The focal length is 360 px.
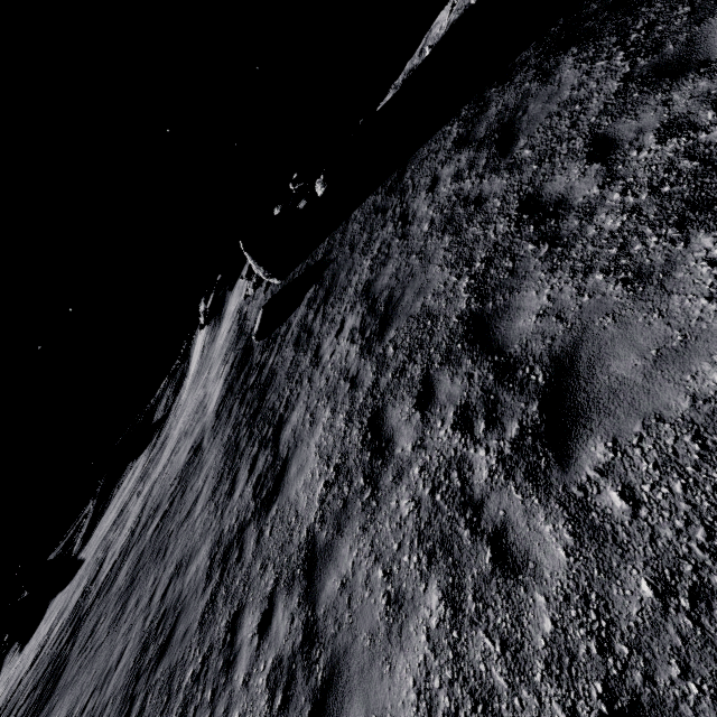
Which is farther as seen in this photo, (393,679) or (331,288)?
(331,288)

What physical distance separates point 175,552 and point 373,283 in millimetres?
9569

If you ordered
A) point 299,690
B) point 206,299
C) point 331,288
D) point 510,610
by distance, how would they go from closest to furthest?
point 510,610
point 299,690
point 331,288
point 206,299

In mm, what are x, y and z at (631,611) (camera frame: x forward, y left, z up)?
(2322, -1767, -1636)

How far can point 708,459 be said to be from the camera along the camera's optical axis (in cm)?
242

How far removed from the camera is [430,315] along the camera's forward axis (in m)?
6.05

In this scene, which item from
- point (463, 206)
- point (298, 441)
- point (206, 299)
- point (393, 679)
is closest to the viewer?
point (393, 679)

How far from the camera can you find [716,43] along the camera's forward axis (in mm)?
4258

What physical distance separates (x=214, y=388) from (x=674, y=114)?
17.9 m

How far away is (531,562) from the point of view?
2.93 meters

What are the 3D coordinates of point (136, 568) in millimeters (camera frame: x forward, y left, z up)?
(12867, 7982, -7539)

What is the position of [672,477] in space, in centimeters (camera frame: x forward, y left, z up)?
(251, -220, -84)

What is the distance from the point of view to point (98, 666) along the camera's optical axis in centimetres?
1057

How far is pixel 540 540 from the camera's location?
297 cm

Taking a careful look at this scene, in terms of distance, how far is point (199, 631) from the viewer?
6.80m

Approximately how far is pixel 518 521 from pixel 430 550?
1.04m

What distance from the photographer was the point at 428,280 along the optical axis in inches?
263

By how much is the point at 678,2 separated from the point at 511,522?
24.5 ft

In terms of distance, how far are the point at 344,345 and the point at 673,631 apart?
6654mm

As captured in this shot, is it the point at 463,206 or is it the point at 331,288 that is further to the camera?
the point at 331,288

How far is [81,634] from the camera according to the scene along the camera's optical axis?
14.1m

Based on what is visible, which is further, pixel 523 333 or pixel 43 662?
pixel 43 662

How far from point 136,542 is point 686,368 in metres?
18.5
